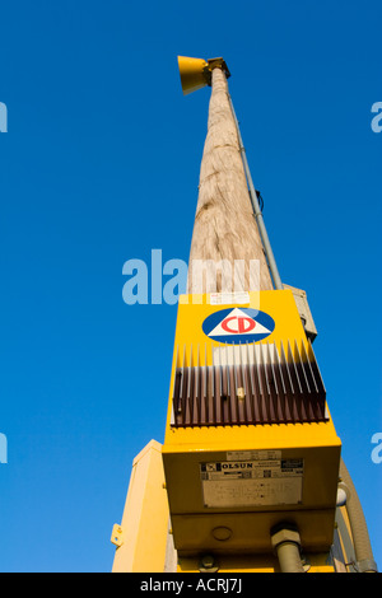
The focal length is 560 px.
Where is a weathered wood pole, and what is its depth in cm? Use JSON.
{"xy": [223, 210], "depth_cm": 395.3}
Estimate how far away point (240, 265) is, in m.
3.498
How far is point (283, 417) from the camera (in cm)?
236.2
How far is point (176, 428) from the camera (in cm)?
236.0
